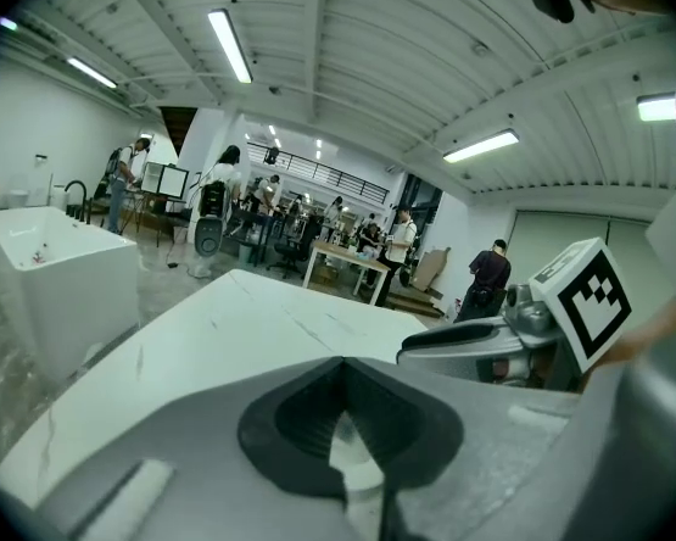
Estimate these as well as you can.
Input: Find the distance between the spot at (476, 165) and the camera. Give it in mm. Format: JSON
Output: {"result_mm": 2387}
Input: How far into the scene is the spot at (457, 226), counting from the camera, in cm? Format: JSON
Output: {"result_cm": 380.1}
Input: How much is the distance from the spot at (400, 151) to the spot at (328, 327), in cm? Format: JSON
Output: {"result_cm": 369.4}
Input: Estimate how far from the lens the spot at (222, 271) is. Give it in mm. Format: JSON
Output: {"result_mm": 2311}
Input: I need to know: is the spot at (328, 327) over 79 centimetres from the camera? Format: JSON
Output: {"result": false}
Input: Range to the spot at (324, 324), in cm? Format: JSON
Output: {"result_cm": 44.4}
